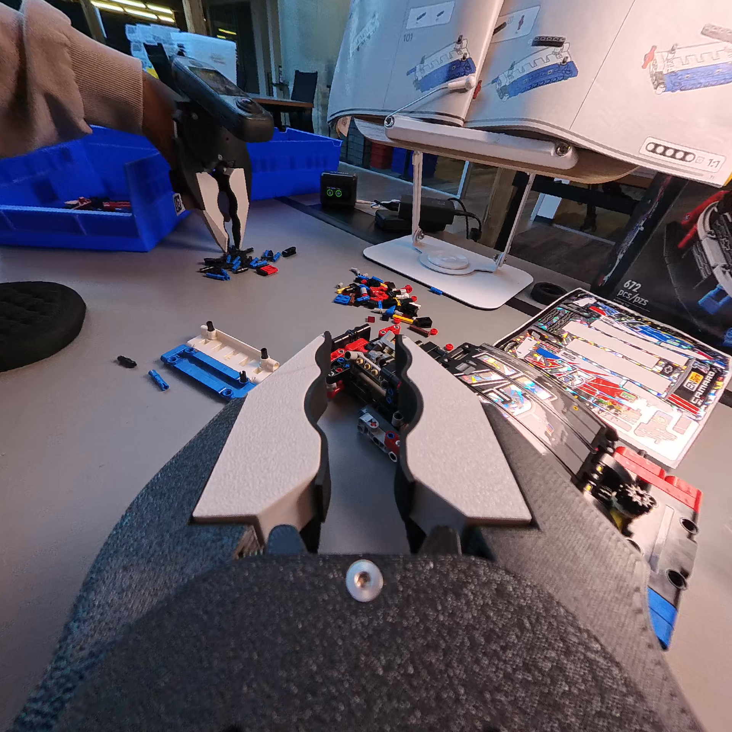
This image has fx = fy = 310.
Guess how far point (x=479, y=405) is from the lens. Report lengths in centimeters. Somewhere near 9.2 centimetres.
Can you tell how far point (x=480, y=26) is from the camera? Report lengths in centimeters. Estimated at 29.9 centimetres.
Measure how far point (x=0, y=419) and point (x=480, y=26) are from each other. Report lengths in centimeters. They're about 52.1 centimetres apart.
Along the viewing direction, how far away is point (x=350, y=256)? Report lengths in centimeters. Roughly 47.1 centimetres.
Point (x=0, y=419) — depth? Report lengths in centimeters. I'd estimate 20.8 centimetres.
